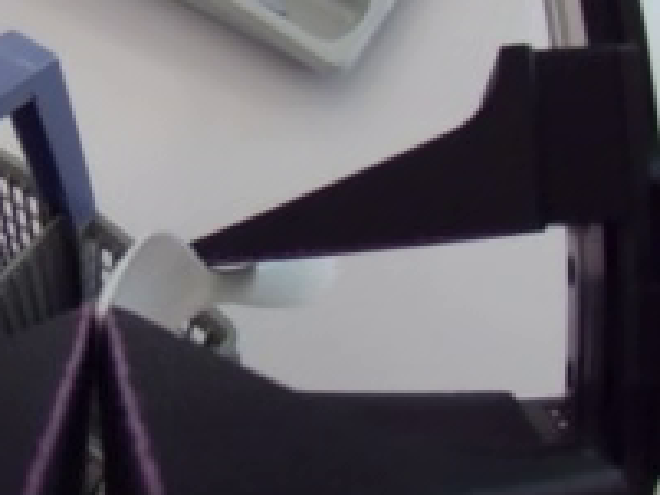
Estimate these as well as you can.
Depth reading at the spot at pixel [362, 211]?
A) 0.130 m
B) 0.064 m

A

How far away does the spot at pixel [159, 168] sit from the point where this was shot?
A) 0.862 m
B) 0.395 m
C) 4.098 m
D) 1.879 m

B

please estimate depth for the spot at pixel [31, 290]
A) 0.367 m
B) 0.242 m

B

Tell me the distance between the camera and the spot at pixel [428, 96].
A) 0.466 m
B) 0.091 m
C) 0.271 m
D) 0.157 m

A

Depth-wise, how much farther is the spot at pixel [73, 47] than the spot at pixel [500, 195]?
A) 0.301 m
B) 0.164 m

A

Please give distance of the spot at pixel [362, 211] from the spot at pixel [500, 195].
A) 0.052 m
B) 0.024 m

B

i need the depth for the spot at pixel [655, 168]
A) 0.121 m
B) 0.233 m
C) 0.063 m

A

If you measured straight from the spot at pixel [159, 168] to the spot at pixel [655, 168] with a ruler, what would you get?
A) 0.594 m
B) 0.314 m
C) 0.166 m
D) 1.123 m

B

